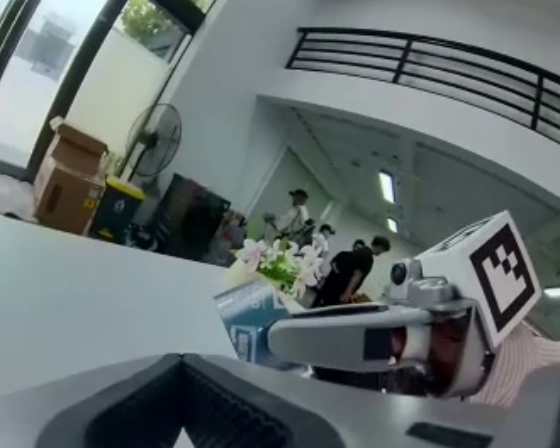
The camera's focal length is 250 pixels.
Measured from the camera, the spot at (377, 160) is 14 ft away.
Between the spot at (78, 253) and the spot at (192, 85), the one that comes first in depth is the spot at (78, 253).
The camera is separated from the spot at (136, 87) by 8 ft.
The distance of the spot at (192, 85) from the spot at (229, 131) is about 3 ft.
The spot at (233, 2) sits 8 ft from the camera.
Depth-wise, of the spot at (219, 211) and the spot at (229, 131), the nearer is the spot at (219, 211).
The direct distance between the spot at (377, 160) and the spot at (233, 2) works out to 10 ft.
